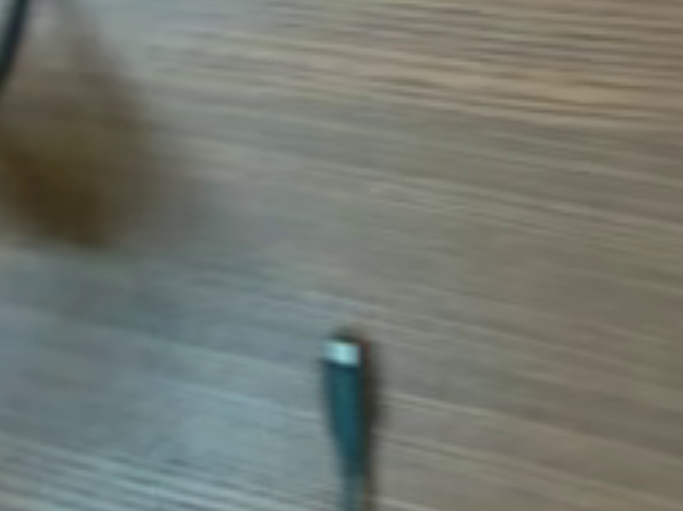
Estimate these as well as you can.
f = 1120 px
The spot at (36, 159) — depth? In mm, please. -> 329 millimetres
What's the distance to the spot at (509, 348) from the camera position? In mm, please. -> 300 millimetres
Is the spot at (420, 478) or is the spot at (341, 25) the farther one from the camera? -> the spot at (420, 478)
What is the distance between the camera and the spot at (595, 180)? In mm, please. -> 275 millimetres
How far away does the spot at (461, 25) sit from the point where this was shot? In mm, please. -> 271 millimetres
